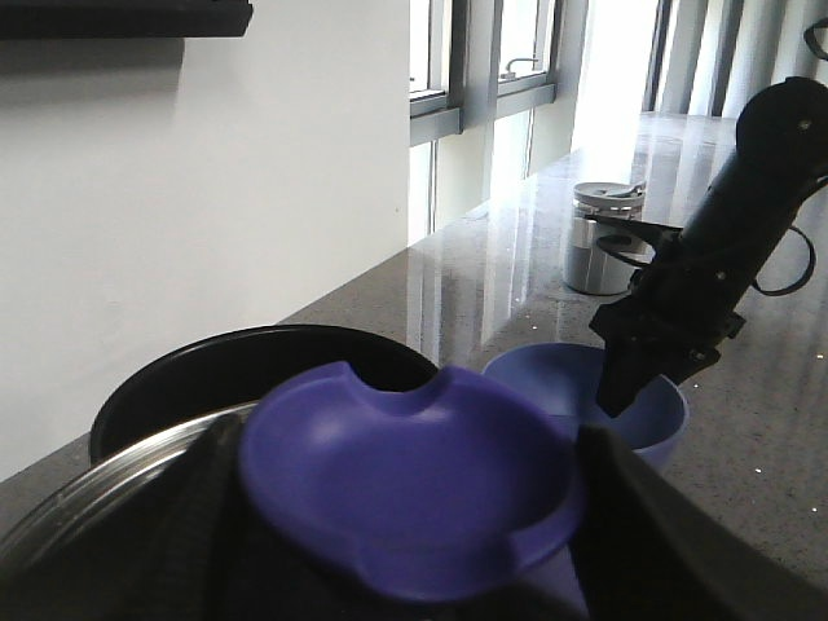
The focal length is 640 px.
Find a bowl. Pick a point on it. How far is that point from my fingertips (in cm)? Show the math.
Where the fingertips would meet: pixel (412, 465), depth: about 11.6 cm
Bowl: pixel (435, 490), depth: about 10.2 cm
Forward = object depth - fingertip depth = 10.2 - 11.6 = -1.4 cm
Right of the fingertips: about 0.4 cm
Down from the fingertips: about 0.0 cm
Total distance = sqrt(forward^2 + right^2 + down^2) = sqrt((-1.4)^2 + 0.4^2 + 0.0^2) = 1.5 cm
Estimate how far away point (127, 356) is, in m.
0.530
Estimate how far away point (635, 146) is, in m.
1.657
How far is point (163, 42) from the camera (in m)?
0.496
